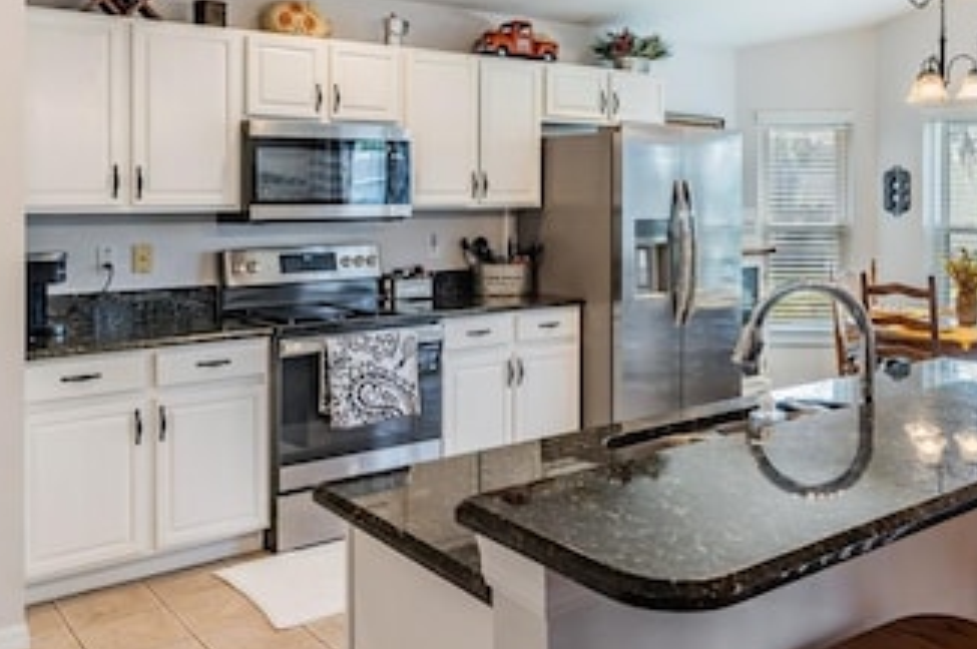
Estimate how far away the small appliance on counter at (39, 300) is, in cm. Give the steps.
Edges: (46, 251), (46, 347)
Physical size ≈ 35.1 cm
Size in pixels = 347 - 251 = 96 px
Focal length ≈ 990 px
Depth = focal length · physical size / size in pixels = 990 · 35.1 / 96 = 362.0 cm
